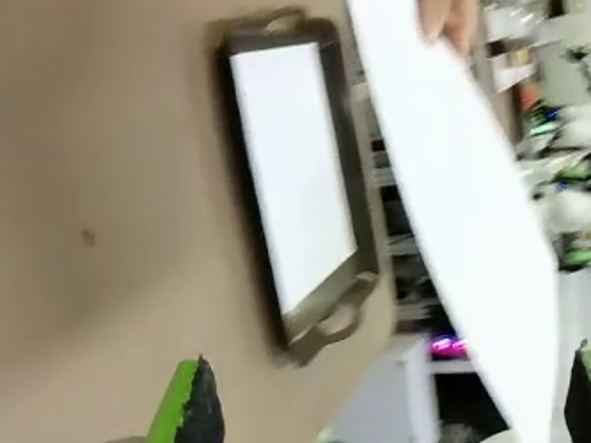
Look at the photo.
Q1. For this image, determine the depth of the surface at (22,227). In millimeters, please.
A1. 433 millimeters, roughly.

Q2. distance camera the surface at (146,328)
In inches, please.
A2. It's 21.4 inches away.

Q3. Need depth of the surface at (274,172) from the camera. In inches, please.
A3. The surface at (274,172) sits about 28.9 inches away.

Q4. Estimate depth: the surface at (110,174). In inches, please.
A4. About 20.4 inches from the camera.

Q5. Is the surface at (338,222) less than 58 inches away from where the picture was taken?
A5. Yes

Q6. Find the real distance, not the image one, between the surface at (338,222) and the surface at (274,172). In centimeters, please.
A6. Around 17.2 centimeters.

